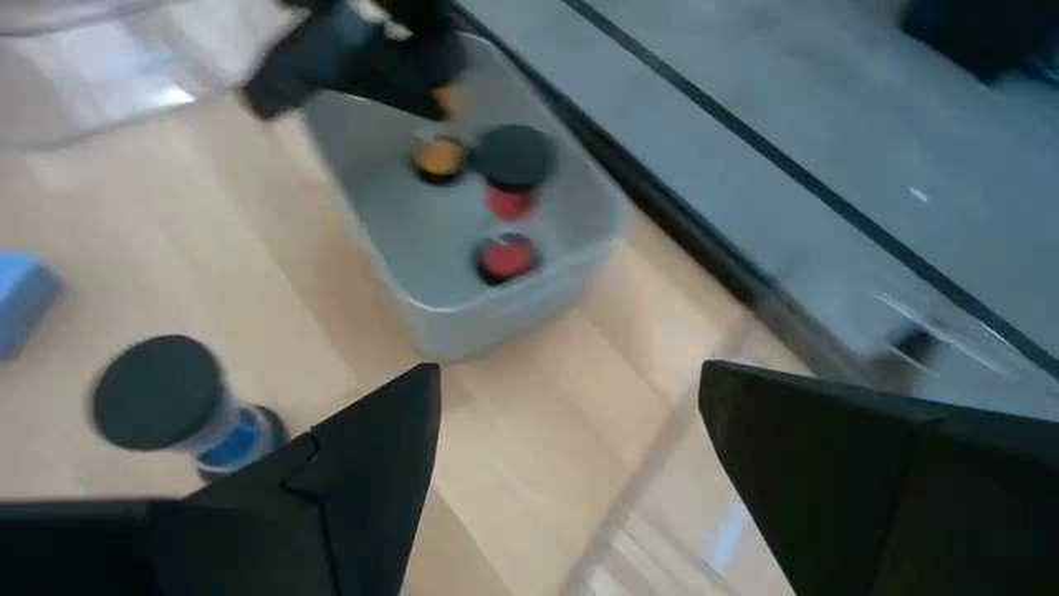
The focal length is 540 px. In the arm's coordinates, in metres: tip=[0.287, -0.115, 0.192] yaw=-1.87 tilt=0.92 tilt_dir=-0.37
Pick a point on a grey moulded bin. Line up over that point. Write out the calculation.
Grey moulded bin: at (421, 222)
Where the gripper would land: (510, 542)
Offset right in the image ≈ -0.069 m
Offset up in the image ≈ 0.208 m
Image right, in the arm's axes = (cos(yaw), sin(yaw)) = (cos(-1.87), sin(-1.87)) = (-0.295, -0.956)
Image up, in the arm's axes = (-sin(yaw), cos(yaw)) = (0.956, -0.295)
Move = offset right × image right + offset up × image up = -0.069 × (-0.295, -0.956) + 0.208 × (0.956, -0.295) = (0.219, 0.005) m
Target = tip + move = (0.287, -0.115) + (0.219, 0.005) = (0.506, -0.110) m
Length of the move = √(0.219² + 0.005²) = 0.219 m
Lined up already (within 0.02 m)? 0.219 ≥ 0.02, so no
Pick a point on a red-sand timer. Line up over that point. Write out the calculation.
Red-sand timer: at (517, 151)
Where the gripper would land: (510, 542)
Offset right in the image ≈ -0.008 m
Offset up in the image ≈ 0.180 m
Image right, in the arm's axes = (cos(yaw), sin(yaw)) = (cos(-1.87), sin(-1.87)) = (-0.295, -0.956)
Image up, in the arm's axes = (-sin(yaw), cos(yaw)) = (0.956, -0.295)
Move = offset right × image right + offset up × image up = -0.008 × (-0.295, -0.956) + 0.180 × (0.956, -0.295) = (0.174, -0.045) m
Target = tip + move = (0.287, -0.115) + (0.174, -0.045) = (0.461, -0.160) m
Length of the move = √(0.174² + (-0.045)²) = 0.180 m
Lined up already (within 0.02 m)? 0.180 ≥ 0.02, so no
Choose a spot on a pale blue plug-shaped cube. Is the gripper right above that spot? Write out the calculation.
Pale blue plug-shaped cube: at (27, 280)
Where the gripper would land: (510, 542)
Offset right in the image ≈ -0.280 m
Offset up in the image ≈ 0.126 m
Image right, in the arm's axes = (cos(yaw), sin(yaw)) = (cos(-1.87), sin(-1.87)) = (-0.295, -0.956)
Image up, in the arm's axes = (-sin(yaw), cos(yaw)) = (0.956, -0.295)
Move = offset right × image right + offset up × image up = -0.280 × (-0.295, -0.956) + 0.126 × (0.956, -0.295) = (0.203, 0.231) m
Target = tip + move = (0.287, -0.115) + (0.203, 0.231) = (0.490, 0.116) m
Length of the move = √(0.203² + 0.231²) = 0.308 m
Lined up (within 0.02 m)? 0.308 ≥ 0.02, so no
